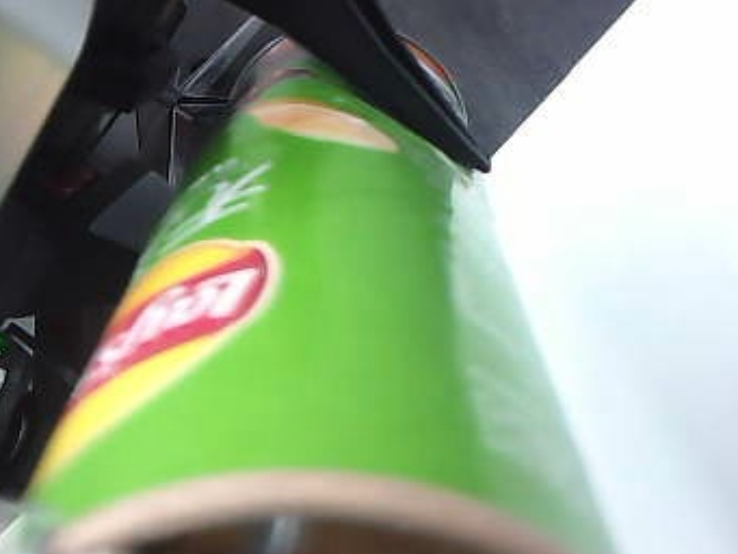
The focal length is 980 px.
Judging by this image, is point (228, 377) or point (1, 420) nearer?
point (228, 377)

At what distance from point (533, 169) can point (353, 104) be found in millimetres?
364

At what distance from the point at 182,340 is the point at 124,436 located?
1.7 centimetres

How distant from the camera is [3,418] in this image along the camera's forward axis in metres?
0.494

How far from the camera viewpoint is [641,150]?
0.497 m

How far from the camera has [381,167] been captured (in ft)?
0.540

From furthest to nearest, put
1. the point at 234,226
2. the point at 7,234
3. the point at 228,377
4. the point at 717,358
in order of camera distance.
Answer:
the point at 717,358, the point at 7,234, the point at 234,226, the point at 228,377

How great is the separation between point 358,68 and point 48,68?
77mm

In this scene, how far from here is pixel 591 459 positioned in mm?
441

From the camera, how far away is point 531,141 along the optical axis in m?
0.559

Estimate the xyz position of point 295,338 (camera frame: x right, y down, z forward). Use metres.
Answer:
(-0.008, 0.007, 0.112)

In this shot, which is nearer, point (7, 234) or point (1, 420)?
point (7, 234)

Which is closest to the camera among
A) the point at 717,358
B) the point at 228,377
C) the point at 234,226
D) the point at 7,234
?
the point at 228,377

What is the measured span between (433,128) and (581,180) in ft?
1.071

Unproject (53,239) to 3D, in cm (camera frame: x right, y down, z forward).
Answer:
(-7.2, -0.9, 22.1)

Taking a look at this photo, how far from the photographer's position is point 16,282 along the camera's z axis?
0.221 m

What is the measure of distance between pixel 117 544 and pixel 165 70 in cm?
15.5

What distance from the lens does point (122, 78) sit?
0.712 ft

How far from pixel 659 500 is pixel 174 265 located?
1.053 ft

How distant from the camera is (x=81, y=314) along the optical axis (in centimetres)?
23.4

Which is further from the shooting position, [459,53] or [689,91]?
[459,53]

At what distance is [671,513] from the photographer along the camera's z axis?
1.328ft

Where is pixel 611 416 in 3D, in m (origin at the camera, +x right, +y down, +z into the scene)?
(0.106, 0.061, 0.444)
